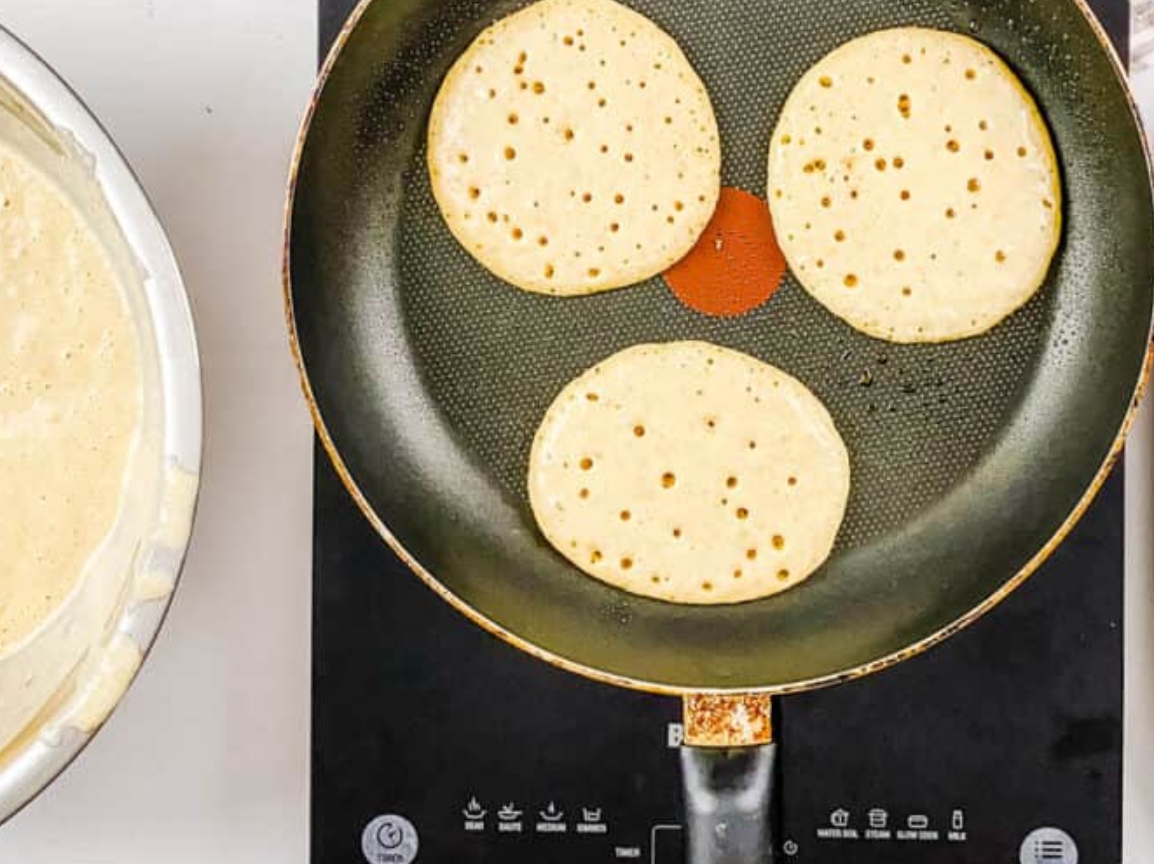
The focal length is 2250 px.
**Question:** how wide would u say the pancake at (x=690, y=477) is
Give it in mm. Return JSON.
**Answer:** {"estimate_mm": 107}

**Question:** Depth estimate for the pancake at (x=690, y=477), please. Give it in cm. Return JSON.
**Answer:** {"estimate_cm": 75}

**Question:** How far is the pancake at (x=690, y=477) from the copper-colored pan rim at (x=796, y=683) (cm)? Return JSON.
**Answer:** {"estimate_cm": 8}

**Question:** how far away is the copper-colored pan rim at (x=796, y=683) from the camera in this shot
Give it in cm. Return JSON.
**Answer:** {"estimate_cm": 71}

